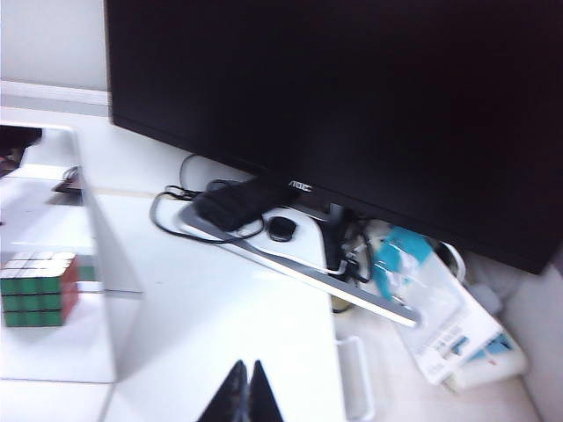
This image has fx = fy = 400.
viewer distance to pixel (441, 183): 40 centimetres.
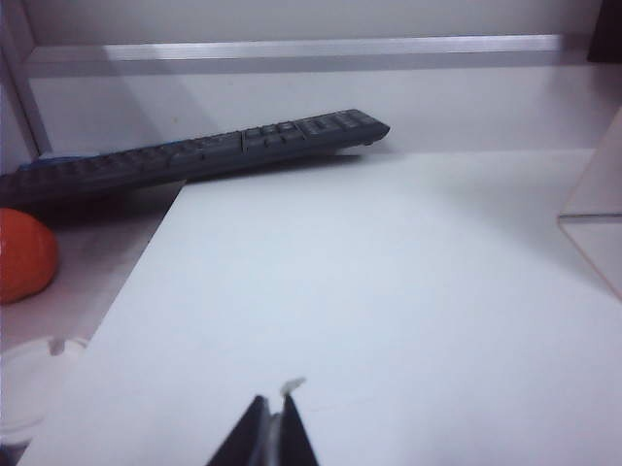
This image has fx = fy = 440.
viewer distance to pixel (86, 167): 46 centimetres.
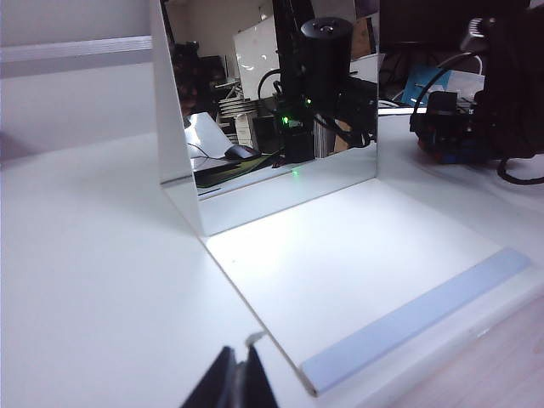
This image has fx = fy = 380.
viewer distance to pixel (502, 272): 28 centimetres.
